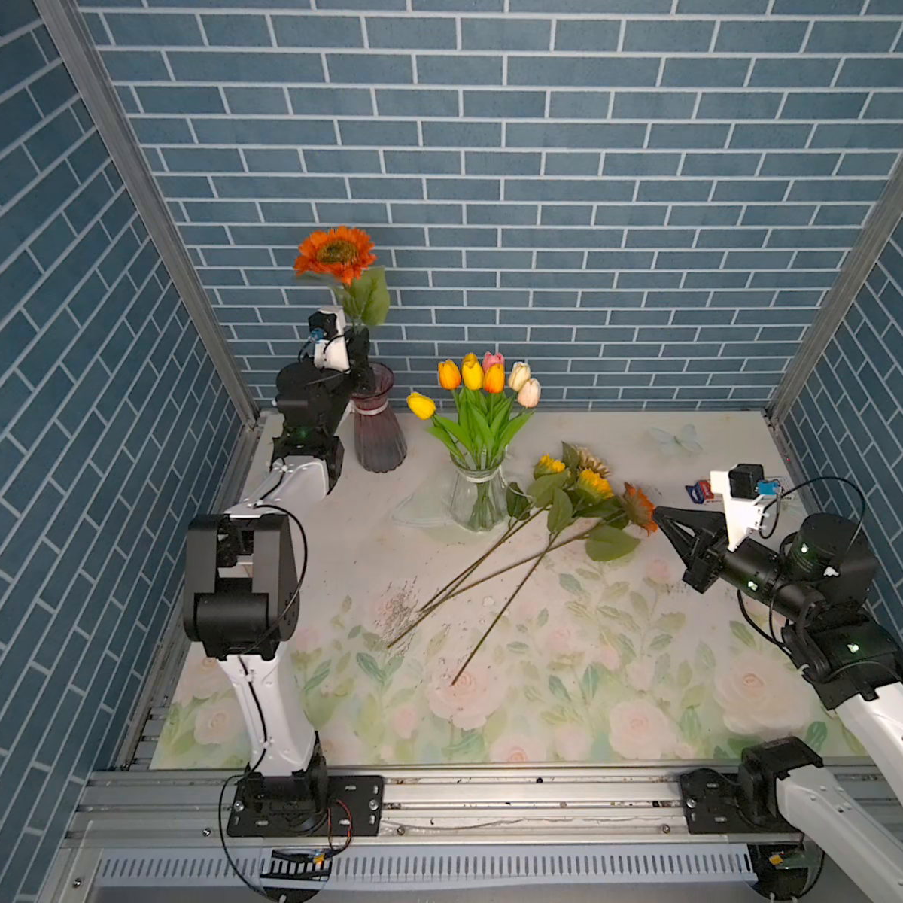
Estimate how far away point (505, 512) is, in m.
1.03
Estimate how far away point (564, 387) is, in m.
1.23
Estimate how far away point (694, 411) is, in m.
1.28
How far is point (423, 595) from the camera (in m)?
0.95
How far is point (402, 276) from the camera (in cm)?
101.9
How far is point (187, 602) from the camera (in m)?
0.53
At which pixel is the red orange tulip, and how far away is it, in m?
(492, 375), 0.844 m
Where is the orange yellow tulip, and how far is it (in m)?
(472, 370), 0.863 m
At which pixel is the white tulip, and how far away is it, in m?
(518, 374), 0.869 m
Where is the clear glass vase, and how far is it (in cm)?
(479, 502), 101.2 cm
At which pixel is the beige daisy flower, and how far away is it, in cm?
(586, 459), 106.7 cm
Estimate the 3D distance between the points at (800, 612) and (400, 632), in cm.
59.1
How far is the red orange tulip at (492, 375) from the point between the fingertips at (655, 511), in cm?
31.9
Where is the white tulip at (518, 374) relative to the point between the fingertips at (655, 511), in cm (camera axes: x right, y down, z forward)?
-16.3, -19.8, 17.7
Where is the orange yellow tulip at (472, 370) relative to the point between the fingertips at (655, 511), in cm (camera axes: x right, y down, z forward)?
-23.5, -20.3, 17.1
